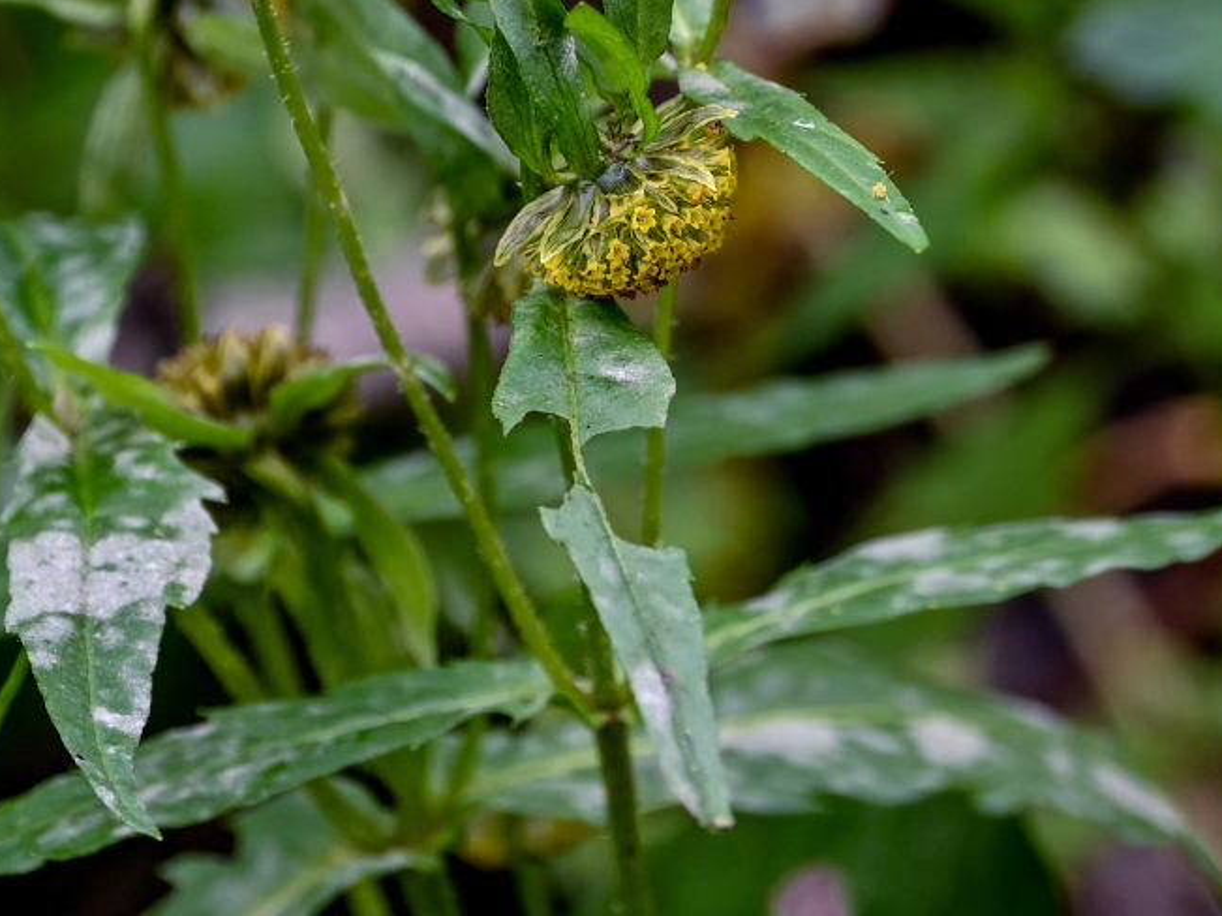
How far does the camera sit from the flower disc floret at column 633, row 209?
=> About 19.4 centimetres.
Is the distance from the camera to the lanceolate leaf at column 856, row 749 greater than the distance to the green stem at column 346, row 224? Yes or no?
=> yes
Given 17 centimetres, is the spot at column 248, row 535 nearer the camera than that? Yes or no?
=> no
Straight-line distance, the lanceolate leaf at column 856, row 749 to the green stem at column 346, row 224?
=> I get 10.5 centimetres.
